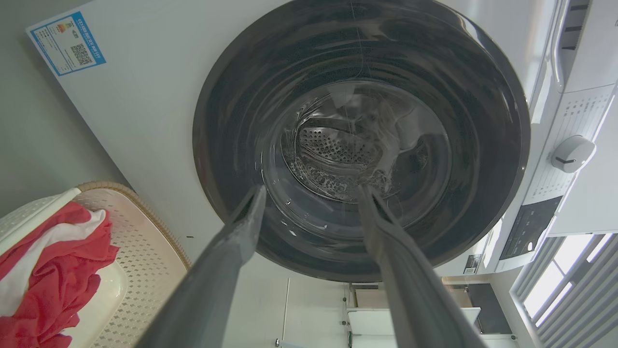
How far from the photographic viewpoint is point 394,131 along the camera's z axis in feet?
1.17

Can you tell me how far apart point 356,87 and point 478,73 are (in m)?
0.14

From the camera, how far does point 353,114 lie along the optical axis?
0.35 m

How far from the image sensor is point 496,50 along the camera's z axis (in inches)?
9.77

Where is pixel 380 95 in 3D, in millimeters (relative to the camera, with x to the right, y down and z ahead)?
(96, -119, 316)

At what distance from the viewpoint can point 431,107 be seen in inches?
12.18

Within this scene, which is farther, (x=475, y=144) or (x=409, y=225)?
(x=409, y=225)

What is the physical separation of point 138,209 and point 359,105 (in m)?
0.37

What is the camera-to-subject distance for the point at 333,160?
16.45 inches

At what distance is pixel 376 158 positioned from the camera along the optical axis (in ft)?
1.31

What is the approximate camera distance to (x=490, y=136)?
292mm

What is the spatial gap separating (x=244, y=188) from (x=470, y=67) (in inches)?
13.69

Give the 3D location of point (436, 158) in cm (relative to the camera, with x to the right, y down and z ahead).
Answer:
(18.9, -3.8, 35.0)

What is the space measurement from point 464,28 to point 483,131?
0.12m

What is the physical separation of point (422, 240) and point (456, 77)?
0.878 ft

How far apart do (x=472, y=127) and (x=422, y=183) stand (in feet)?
0.37

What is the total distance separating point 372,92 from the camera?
12.32 inches

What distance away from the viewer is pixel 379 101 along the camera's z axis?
0.32 meters

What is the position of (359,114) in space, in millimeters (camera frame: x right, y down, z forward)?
(74, -104, 350)
